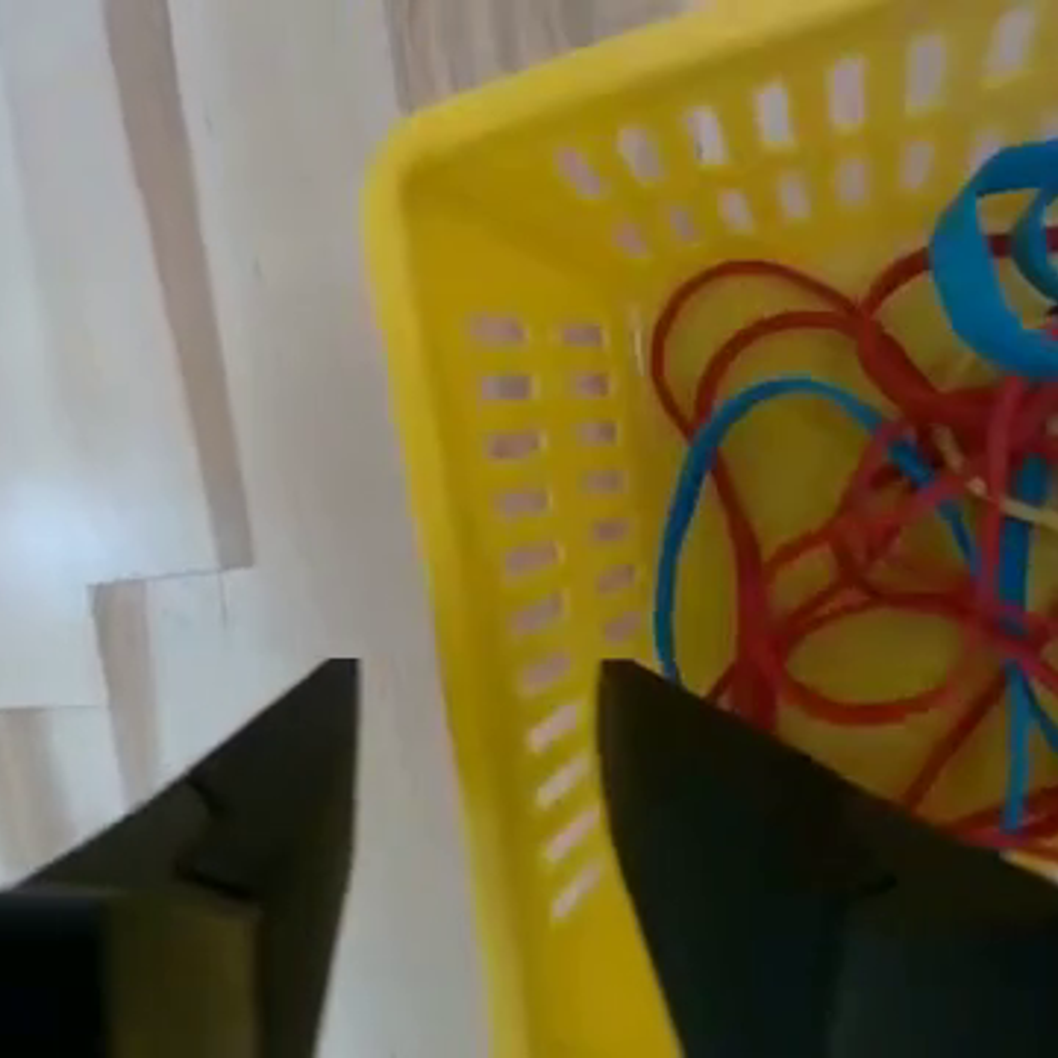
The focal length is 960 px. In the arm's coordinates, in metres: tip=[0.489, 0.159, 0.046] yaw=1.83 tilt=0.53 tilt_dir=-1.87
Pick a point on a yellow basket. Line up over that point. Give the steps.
Yellow basket: pixel (771, 130)
Going straight down, the gripper lands at: (486, 693)
Offset right in the picture: about 0.028 m
Offset up in the picture: about 0.061 m
Picture right, in the arm's axes = (cos(yaw), sin(yaw)) = (cos(1.83), sin(1.83)) = (-0.256, 0.967)
Picture up, in the arm's axes = (-sin(yaw), cos(yaw)) = (-0.967, -0.256)
Move = offset right * picture right + offset up * picture up = 0.028 * (-0.256, 0.967) + 0.061 * (-0.967, -0.256) = (-0.066, 0.011) m
Goal = tip + move = (0.489, 0.159) + (-0.066, 0.011) = (0.423, 0.170) m
Distance to move = sqrt((-0.066)^2 + 0.011^2) = 0.067 m
Lined up before moving (within 0.02 m)? 0.067 >= 0.02, so no
